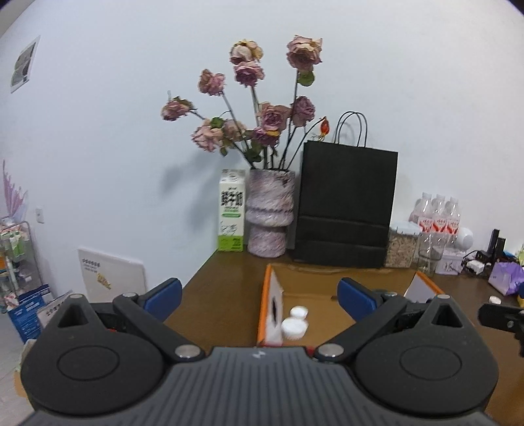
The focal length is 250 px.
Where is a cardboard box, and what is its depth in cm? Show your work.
Pixel: (232, 185)
Edge pixels: (230, 251), (232, 169)
Span in pixels = sqrt((232 - 230)**2 + (251 - 169)**2) = 82 px
Physical span ~ 23.4 cm
Distance from the camera = focal length * physical span / span in pixels = 250 * 23.4 / 82 = 71.3 cm
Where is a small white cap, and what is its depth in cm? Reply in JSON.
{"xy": [293, 327], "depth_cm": 36.1}
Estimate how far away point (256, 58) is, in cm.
48.1
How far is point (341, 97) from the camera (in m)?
0.651
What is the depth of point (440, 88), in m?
0.572
